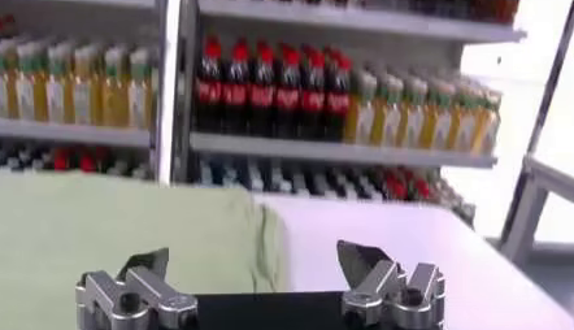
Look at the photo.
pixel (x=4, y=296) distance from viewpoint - 293 millimetres
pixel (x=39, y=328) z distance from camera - 273 millimetres
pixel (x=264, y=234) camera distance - 409 millimetres
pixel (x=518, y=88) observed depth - 1928 millimetres
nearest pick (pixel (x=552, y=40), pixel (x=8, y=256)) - pixel (x=8, y=256)
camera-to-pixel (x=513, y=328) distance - 346 millimetres
